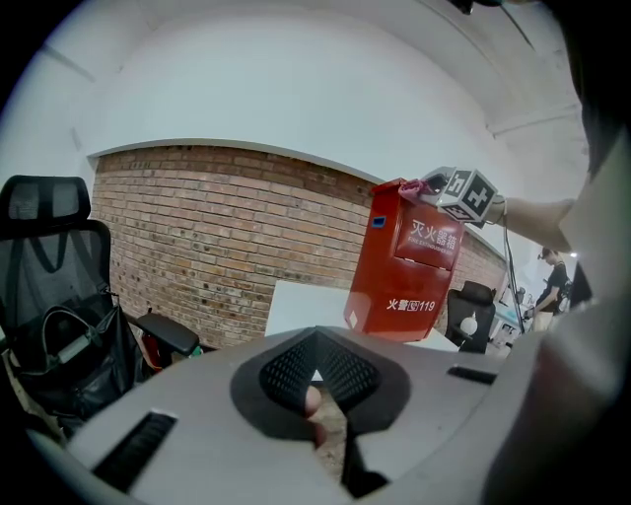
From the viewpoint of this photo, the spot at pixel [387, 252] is 402 mm away.
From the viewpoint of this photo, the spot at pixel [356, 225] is 889 mm away.
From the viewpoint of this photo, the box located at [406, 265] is 408 mm away.
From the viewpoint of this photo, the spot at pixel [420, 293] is 432 mm away.
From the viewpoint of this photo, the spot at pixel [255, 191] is 766 mm away.
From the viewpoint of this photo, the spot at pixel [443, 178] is 252 mm away.
